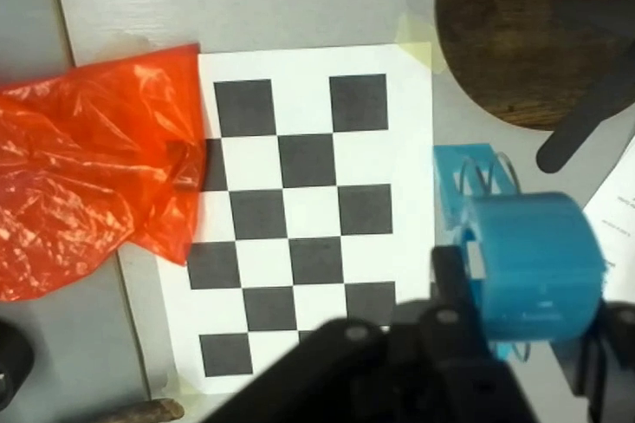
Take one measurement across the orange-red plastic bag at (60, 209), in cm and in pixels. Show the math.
True size ≈ 14.7 cm
Endpoints: (42, 79), (71, 282)
Size in pixels = √((71 - 42)² + (282 - 79)²) = 205 px
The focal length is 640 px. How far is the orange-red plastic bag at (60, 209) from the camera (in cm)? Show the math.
Distance = focal length × true size / size in pixels = 640 × 14.7 / 205 = 45.9 cm
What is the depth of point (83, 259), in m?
0.463
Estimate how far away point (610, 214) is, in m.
0.478
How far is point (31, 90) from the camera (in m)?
0.419
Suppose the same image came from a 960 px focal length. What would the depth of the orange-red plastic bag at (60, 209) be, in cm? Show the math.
Distance = focal length × true size / size in pixels = 960 × 14.7 / 205 = 68.8 cm
